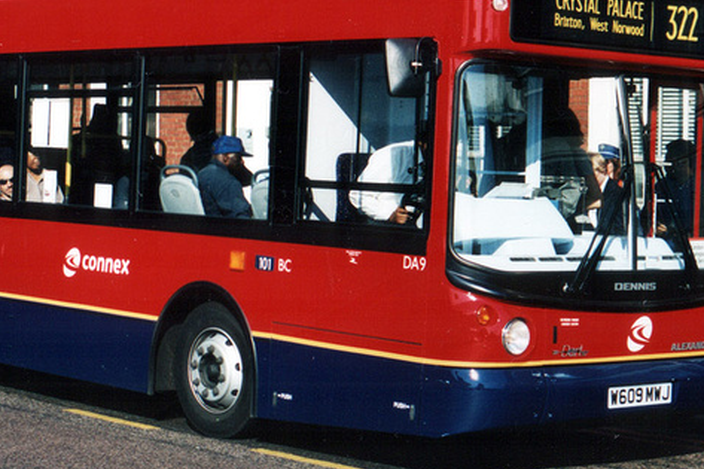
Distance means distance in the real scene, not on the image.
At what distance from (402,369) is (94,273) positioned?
284cm

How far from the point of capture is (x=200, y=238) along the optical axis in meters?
9.11

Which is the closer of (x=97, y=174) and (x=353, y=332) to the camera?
(x=353, y=332)

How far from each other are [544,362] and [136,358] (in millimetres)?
2997

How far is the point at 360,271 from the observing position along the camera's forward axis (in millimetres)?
8111

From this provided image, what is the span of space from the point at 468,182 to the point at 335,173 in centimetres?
96

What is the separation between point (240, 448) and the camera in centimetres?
882

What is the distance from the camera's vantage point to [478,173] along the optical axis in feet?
25.0

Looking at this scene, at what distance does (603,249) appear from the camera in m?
7.95

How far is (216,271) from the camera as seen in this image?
353 inches

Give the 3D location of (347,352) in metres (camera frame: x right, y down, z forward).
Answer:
(-0.03, 0.64, 8.19)

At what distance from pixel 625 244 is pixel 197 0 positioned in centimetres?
308

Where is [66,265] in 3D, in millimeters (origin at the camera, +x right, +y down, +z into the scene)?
(-1942, 213, 10107)

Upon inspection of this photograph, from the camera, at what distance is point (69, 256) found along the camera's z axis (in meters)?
10.1

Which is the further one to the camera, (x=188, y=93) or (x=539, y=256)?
(x=188, y=93)

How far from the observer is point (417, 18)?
784cm

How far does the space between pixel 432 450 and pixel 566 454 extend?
2.64 feet

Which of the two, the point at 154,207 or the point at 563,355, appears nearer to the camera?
the point at 563,355

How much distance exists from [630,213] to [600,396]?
1.00 metres

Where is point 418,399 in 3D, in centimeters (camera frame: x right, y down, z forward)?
(35, 86, 778)

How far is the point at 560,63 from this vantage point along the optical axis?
7.86 m
